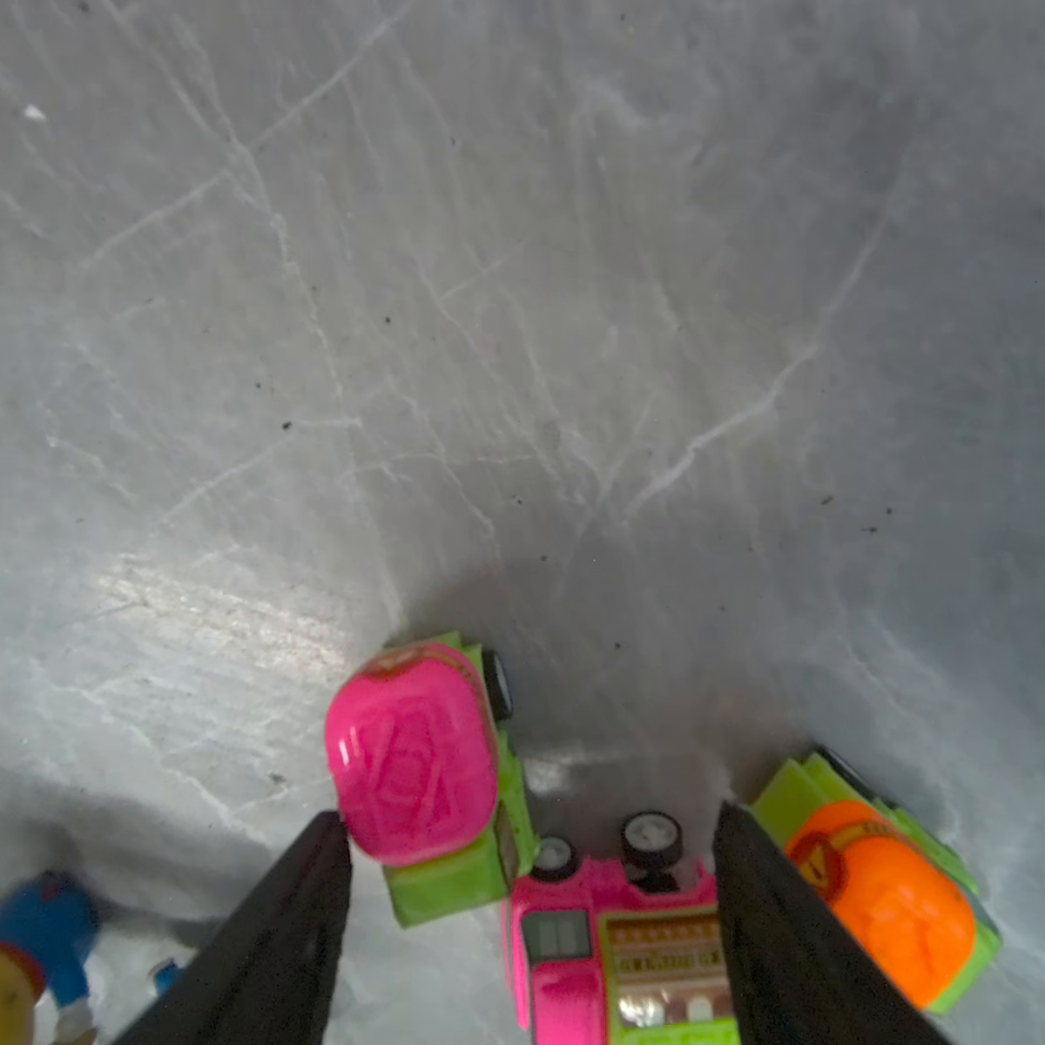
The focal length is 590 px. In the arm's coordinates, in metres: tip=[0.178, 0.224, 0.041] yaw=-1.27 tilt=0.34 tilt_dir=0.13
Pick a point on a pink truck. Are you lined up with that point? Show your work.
Pink truck: at (613, 960)
Going straight down, the gripper lands at: (529, 763)
Offset right in the picture ≈ 0.015 m
Offset up in the picture ≈ -0.026 m
Picture right, in the arm's axes = (cos(yaw), sin(yaw)) = (cos(-1.27), sin(-1.27)) = (0.296, -0.955)
Picture up, in the arm's axes = (-sin(yaw), cos(yaw)) = (0.955, 0.296)
Move = offset right × picture right + offset up × picture up = 0.015 × (0.296, -0.955) + (-0.026) × (0.955, 0.296) = (-0.020, -0.022) m
Goal = tip + move = (0.178, 0.224) + (-0.020, -0.022) = (0.158, 0.202) m
Length of the move = √((-0.020)² + (-0.022)²) = 0.030 m
Lined up (within 0.02 m)? 0.030 ≥ 0.02, so no
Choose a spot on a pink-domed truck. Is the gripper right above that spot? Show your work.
Pink-domed truck: at (422, 777)
Going straight down, the gripper lands at: (529, 763)
Offset right in the picture ≈ -0.018 m
Offset up in the picture ≈ 0.011 m (as if seen from straight overhead; perspective puts the point's pixel below the landing spot)
Picture right, in the arm's axes = (cos(yaw), sin(yaw)) = (cos(-1.27), sin(-1.27)) = (0.296, -0.955)
Picture up, in the arm's axes = (-sin(yaw), cos(yaw)) = (0.955, 0.296)
Move = offset right × picture right + offset up × picture up = -0.018 × (0.296, -0.955) + 0.011 × (0.955, 0.296) = (0.005, 0.020) m
Goal = tip + move = (0.178, 0.224) + (0.005, 0.020) = (0.183, 0.244) m
Length of the move = √(0.005² + 0.020²) = 0.021 m
Lined up (within 0.02 m)? 0.021 ≥ 0.02, so no
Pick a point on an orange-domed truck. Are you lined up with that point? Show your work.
Orange-domed truck: at (891, 906)
Going straight down, the gripper lands at: (529, 763)
Offset right in the picture ≈ 0.060 m
Offset up in the picture ≈ -0.011 m
Picture right, in the arm's axes = (cos(yaw), sin(yaw)) = (cos(-1.27), sin(-1.27)) = (0.296, -0.955)
Picture up, in the arm's axes = (-sin(yaw), cos(yaw)) = (0.955, 0.296)
Move = offset right × picture right + offset up × picture up = 0.060 × (0.296, -0.955) + (-0.011) × (0.955, 0.296) = (0.007, -0.061) m
Goal = tip + move = (0.178, 0.224) + (0.007, -0.061) = (0.185, 0.163) m
Length of the move = √(0.007² + (-0.061)²) = 0.061 m
Lined up (within 0.02 m)? 0.061 ≥ 0.02, so no
